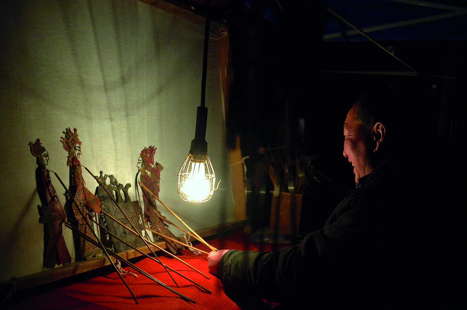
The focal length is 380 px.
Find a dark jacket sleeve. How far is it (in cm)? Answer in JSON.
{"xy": [308, 258], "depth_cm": 94.4}
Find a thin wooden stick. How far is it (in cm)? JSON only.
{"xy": [95, 236], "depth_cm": 97.9}
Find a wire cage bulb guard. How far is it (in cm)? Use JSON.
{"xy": [196, 178], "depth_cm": 115.5}
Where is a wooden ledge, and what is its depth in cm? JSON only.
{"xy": [77, 268], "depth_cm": 105.1}
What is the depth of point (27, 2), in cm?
100.9
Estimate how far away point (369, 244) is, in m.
0.904
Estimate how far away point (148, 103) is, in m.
1.320
